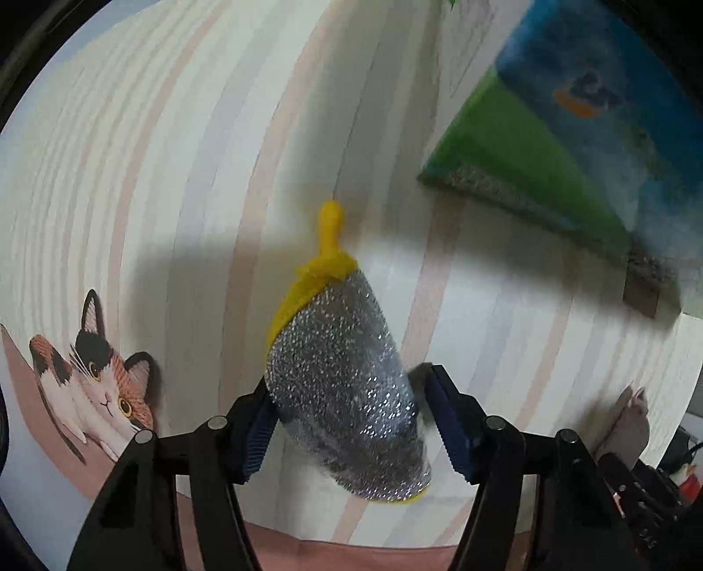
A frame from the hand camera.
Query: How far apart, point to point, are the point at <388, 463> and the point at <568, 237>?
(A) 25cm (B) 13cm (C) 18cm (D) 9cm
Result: B
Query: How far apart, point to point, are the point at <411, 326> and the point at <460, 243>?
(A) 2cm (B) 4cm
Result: B
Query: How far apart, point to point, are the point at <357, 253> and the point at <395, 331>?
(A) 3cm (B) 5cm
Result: A
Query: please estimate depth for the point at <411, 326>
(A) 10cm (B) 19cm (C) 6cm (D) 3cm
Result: A
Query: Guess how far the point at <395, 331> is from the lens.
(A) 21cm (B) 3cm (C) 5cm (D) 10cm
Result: D
